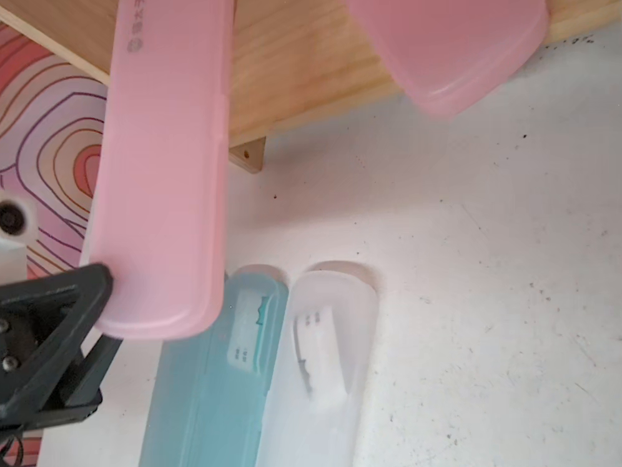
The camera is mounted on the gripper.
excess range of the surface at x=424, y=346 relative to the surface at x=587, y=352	5.1 cm.
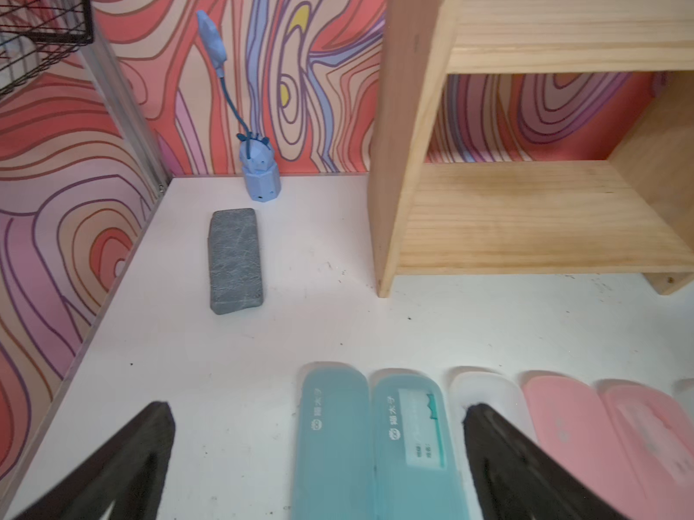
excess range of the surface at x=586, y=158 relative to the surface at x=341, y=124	8.2 cm.
